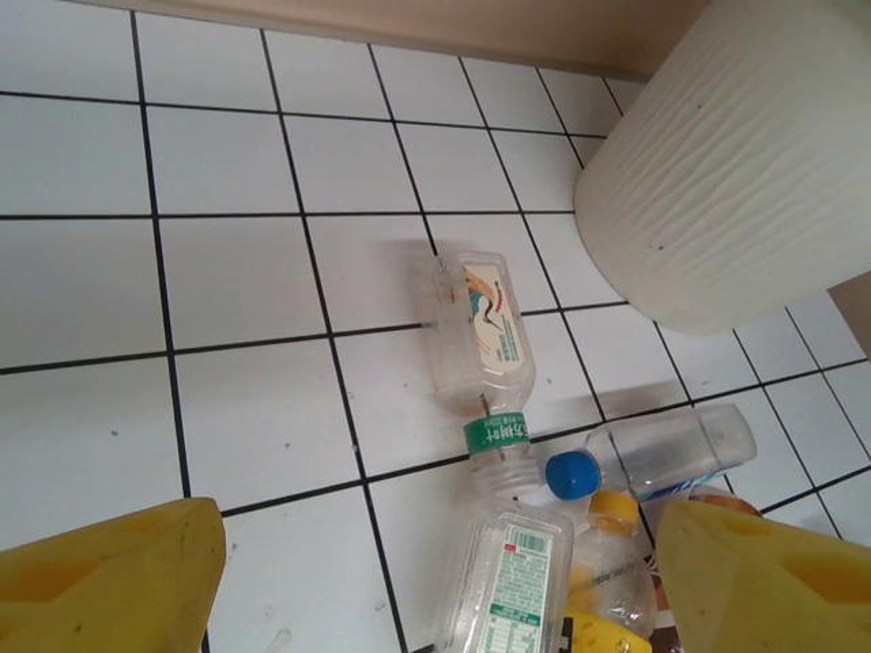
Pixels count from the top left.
In a left-to-right mirrored copy of this picture, which half holds the part of the bin located at <735, 163>: left or right? -> Left
If the image were rotated 180 degrees, which side would the bin located at <735, 163> be on, right or left? -> Left
